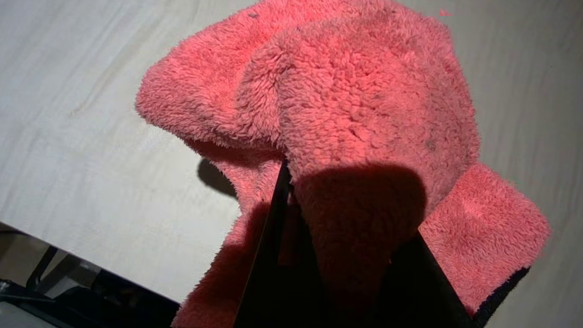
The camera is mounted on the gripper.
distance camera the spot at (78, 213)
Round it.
25cm

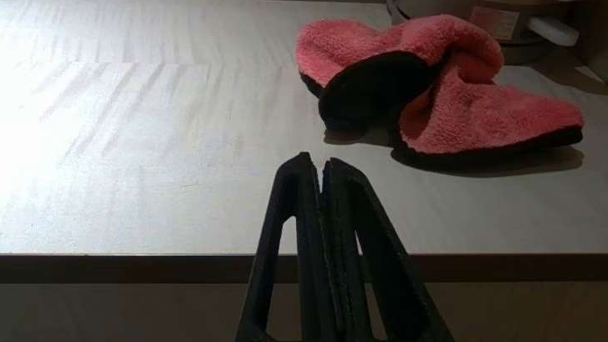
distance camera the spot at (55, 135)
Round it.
31cm

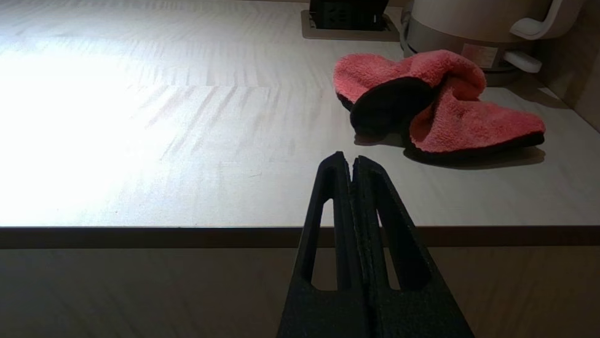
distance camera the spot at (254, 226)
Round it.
25cm

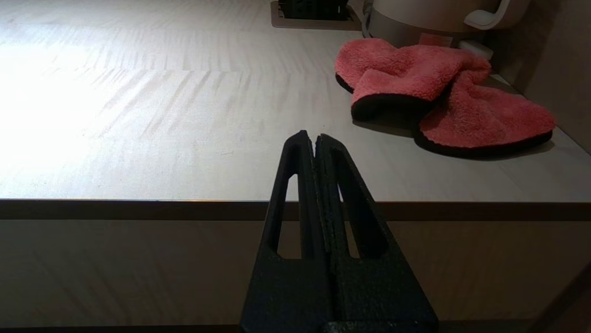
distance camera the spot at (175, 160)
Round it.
28cm

